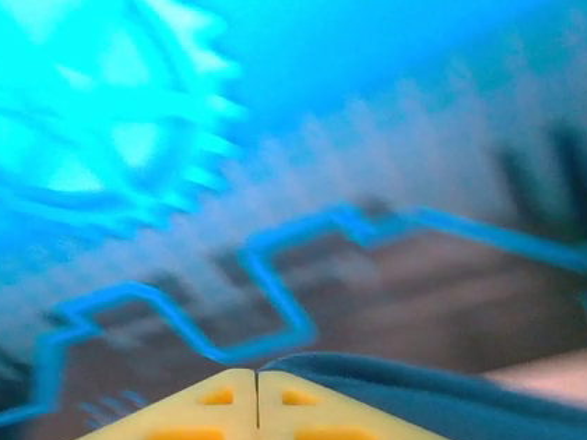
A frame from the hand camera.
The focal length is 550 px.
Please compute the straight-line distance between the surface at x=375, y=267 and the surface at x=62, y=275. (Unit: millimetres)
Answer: 310
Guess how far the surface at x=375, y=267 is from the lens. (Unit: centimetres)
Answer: 51.8
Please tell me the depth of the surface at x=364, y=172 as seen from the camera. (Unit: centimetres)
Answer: 44.8
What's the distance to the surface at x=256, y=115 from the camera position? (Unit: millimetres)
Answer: 415
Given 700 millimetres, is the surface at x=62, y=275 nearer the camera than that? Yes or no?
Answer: yes
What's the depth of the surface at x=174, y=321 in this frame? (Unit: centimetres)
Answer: 58.1
